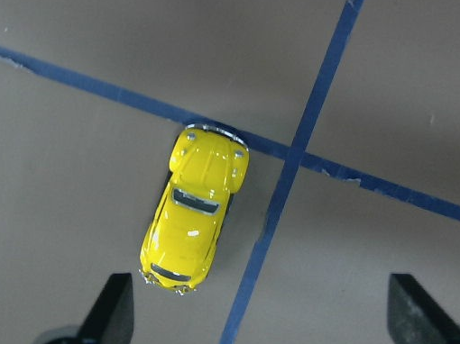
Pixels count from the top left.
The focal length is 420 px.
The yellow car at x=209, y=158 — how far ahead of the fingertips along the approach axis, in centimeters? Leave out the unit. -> 9.6
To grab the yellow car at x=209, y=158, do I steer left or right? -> left
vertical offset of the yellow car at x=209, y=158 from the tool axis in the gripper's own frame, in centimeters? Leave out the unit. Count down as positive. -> -3.2
